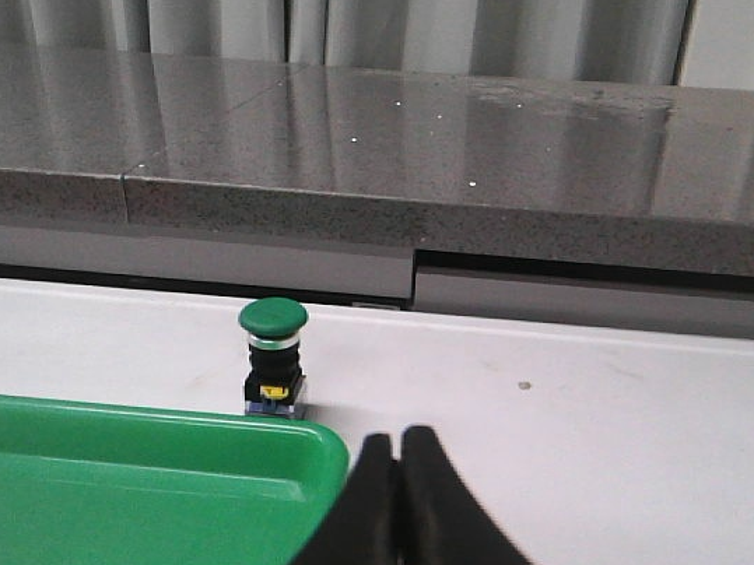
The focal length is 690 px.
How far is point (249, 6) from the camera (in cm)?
99.1
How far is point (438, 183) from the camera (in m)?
0.546
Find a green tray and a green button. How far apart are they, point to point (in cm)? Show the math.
Green tray: at (109, 523), depth ≈ 34.0 cm
Green button: at (274, 316), depth ≈ 38.2 cm
Offset across the image ≈ 12.4 cm
Depth offset = 38.2 - 34.0 = 4.2 cm
Distance = √(offset across the image² + depth offset²) = √(12.4² + 4.2²) = 13.1 cm
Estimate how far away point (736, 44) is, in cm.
97.8
